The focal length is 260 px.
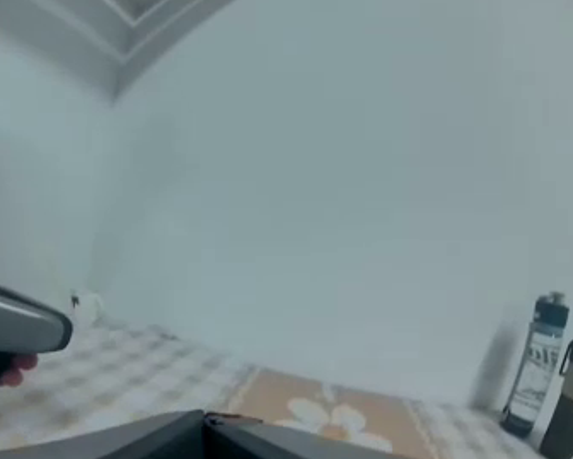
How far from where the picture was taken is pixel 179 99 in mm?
642

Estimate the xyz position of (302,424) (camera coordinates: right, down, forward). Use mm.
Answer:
(41, 278, 320)

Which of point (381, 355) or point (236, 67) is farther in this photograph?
point (236, 67)

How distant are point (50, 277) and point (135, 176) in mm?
360

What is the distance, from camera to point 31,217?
422 millimetres

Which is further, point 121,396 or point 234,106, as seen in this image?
point 234,106

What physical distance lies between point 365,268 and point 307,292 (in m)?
0.124

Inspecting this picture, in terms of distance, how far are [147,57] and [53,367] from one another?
0.901 meters

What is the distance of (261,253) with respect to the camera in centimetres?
55.0

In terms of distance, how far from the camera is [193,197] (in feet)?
1.940

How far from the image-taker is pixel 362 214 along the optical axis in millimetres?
542

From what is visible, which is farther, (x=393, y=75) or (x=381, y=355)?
(x=393, y=75)

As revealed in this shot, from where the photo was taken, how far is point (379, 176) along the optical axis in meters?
0.551

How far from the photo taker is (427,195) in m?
0.536

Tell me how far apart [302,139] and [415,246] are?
0.316m

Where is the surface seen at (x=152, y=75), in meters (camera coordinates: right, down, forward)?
(-0.363, -0.484, 0.674)

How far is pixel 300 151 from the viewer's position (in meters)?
0.577
